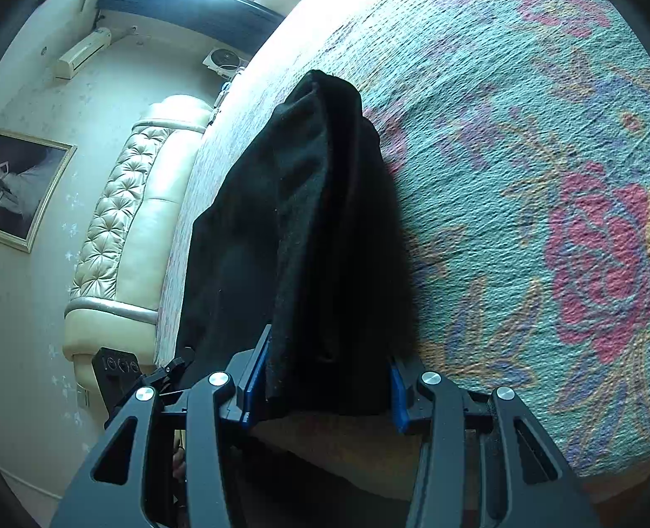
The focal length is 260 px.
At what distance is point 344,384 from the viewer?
0.343 ft

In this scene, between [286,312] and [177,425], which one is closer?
[177,425]

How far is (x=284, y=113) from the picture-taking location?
0.413 feet

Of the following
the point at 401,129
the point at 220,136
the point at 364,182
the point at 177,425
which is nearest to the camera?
the point at 177,425

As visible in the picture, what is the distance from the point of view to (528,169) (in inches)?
3.00

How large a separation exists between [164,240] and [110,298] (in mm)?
434

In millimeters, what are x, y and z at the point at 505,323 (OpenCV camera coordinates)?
(67, 22, 76)

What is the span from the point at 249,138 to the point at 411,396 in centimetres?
49.1

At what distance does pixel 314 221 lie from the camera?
9.6cm

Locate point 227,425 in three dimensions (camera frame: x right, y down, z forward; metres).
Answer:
(-0.029, 0.048, 0.062)

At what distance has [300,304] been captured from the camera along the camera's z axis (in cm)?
9.5

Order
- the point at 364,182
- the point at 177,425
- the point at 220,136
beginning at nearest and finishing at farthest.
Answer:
the point at 177,425
the point at 364,182
the point at 220,136

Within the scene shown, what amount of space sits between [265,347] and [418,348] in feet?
0.216

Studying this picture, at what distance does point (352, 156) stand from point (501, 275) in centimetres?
7.9

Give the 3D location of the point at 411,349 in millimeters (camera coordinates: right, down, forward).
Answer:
(39, 38, 105)

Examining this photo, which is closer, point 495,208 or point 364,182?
point 495,208

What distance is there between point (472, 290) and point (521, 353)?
3.3 centimetres

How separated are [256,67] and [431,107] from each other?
1.029 meters

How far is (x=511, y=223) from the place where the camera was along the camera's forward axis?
0.266 feet

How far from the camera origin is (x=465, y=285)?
93mm

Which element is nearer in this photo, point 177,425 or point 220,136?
point 177,425

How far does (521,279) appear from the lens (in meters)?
0.075

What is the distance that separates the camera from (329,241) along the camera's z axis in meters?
0.099
